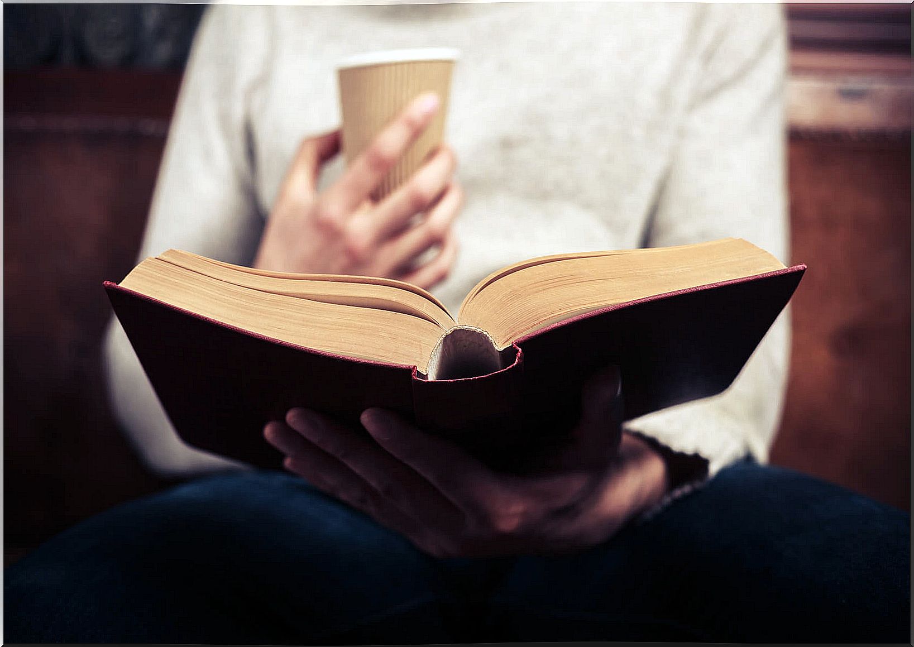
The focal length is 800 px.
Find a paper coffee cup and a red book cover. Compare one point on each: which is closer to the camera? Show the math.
Paper coffee cup: pixel (387, 99), depth ≈ 47.5 cm
Red book cover: pixel (466, 407), depth ≈ 34.1 cm
Comparison: 34.1 < 47.5
Closer to the camera: red book cover
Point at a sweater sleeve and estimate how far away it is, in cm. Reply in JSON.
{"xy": [728, 206], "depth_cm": 58.1}
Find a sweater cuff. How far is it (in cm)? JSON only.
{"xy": [687, 447], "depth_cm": 48.5}
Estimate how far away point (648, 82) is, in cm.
62.5
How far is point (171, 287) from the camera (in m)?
0.337
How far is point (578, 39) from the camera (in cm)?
64.2
